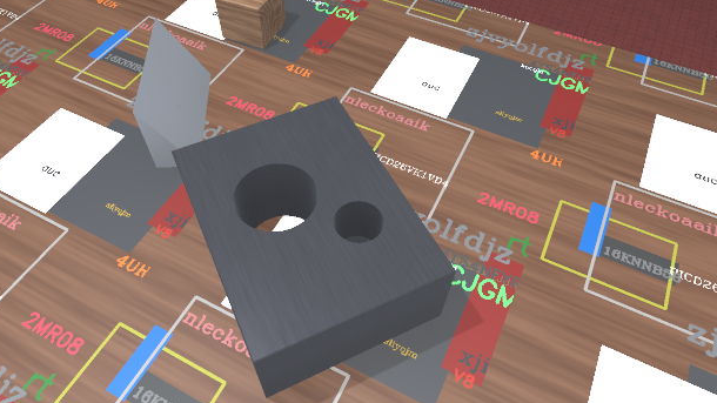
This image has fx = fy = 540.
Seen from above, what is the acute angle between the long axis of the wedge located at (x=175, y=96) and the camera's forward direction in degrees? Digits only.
7
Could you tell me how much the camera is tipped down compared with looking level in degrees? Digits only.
54
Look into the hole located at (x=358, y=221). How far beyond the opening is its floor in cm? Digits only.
3.0
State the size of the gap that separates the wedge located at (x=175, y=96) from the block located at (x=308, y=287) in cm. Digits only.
2.5
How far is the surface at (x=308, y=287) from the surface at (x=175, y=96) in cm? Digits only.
16.4
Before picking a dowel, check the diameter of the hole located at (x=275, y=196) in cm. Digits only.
4.0
